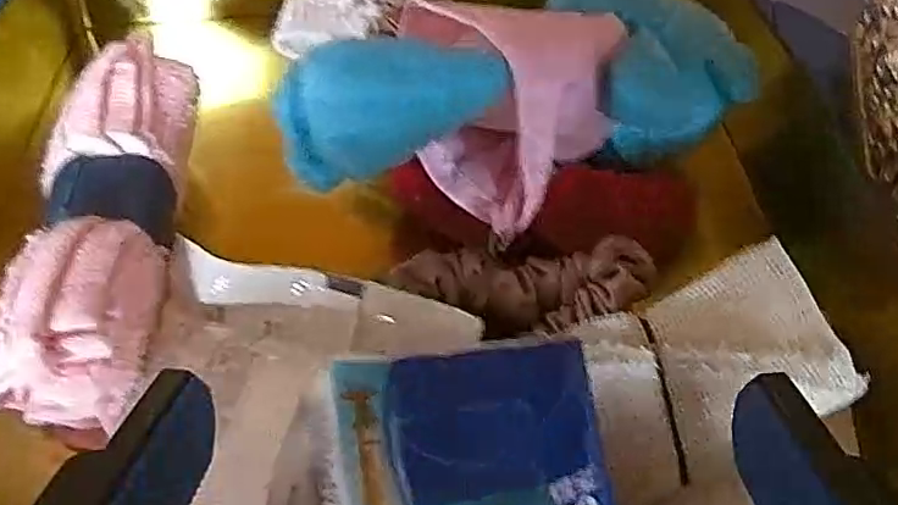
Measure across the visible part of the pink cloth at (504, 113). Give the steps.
True span: about 6.1 cm
Opposite edges: (494, 235), (514, 9)
Apparent span = sqrt((514 - 494)^2 + (235 - 9)^2) = 227 px
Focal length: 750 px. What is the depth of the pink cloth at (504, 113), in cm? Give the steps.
Distance = focal length * true span / apparent span = 750 * 6.1 / 227 = 20.2 cm
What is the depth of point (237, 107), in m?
0.273
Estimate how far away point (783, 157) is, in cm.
23.9
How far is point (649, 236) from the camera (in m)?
0.225
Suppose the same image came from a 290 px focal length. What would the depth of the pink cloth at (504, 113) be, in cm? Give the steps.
Distance = focal length * true span / apparent span = 290 * 6.1 / 227 = 7.8 cm
